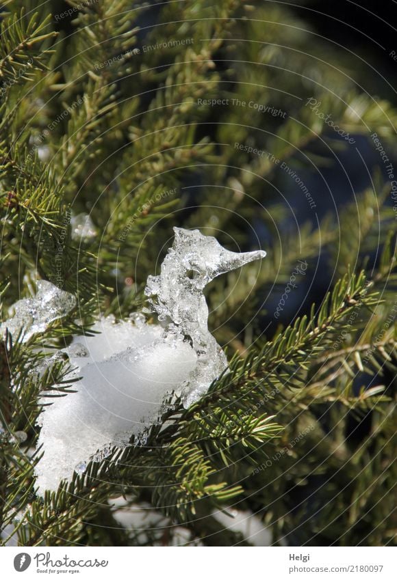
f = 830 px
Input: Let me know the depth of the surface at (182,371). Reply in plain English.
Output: Along the camera's viewing axis, the surface at (182,371) is 0.335 meters out.
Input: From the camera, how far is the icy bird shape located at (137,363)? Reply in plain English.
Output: The distance from the camera to the icy bird shape located at (137,363) comes out to 0.334 meters.
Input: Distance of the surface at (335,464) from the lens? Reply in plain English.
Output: From the viewpoint of this photo, the surface at (335,464) is 0.431 meters away.
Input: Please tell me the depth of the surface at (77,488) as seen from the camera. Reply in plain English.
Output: The distance from the camera to the surface at (77,488) is 0.340 meters.
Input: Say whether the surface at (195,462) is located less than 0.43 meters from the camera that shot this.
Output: yes
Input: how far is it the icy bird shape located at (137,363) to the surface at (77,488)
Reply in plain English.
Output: The icy bird shape located at (137,363) and the surface at (77,488) sit about 0.058 meters from each other.
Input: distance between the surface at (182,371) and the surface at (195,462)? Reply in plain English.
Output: Between the surface at (182,371) and the surface at (195,462), the distance is 0.038 meters.
